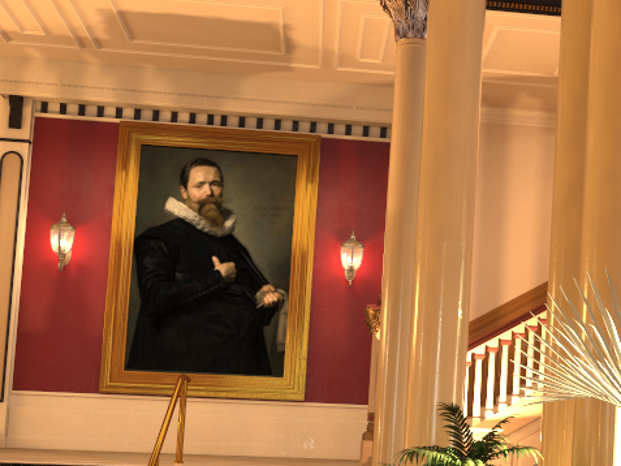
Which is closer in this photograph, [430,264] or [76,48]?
[430,264]

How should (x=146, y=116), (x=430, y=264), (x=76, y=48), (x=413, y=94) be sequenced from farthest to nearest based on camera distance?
(x=146, y=116)
(x=76, y=48)
(x=413, y=94)
(x=430, y=264)

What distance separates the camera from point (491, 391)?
1097cm

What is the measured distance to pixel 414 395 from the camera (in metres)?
6.54

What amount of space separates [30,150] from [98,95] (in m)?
1.13

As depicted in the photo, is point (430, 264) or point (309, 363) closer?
point (430, 264)

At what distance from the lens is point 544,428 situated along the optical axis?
6.56 meters

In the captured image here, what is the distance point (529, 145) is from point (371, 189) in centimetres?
227

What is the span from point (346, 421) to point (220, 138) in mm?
3989

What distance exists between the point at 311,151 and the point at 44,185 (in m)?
3.35

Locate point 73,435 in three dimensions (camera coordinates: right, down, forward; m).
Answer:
(-2.88, 2.53, 14.42)

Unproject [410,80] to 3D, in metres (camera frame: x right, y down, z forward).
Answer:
(0.88, -1.34, 10.09)

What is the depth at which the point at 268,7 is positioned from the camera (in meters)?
12.3

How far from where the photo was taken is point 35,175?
14986 mm

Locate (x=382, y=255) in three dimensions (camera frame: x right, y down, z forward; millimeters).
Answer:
(946, 301, 14811)

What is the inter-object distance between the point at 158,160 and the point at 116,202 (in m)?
0.74

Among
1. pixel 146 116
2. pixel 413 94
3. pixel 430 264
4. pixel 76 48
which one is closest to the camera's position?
pixel 430 264

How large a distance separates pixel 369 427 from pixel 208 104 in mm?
5530

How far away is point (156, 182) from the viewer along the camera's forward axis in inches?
589

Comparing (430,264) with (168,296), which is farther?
(168,296)

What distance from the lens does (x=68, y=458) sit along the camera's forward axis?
11.7 m

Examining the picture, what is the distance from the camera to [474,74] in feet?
22.4

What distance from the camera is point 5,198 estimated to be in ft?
48.6
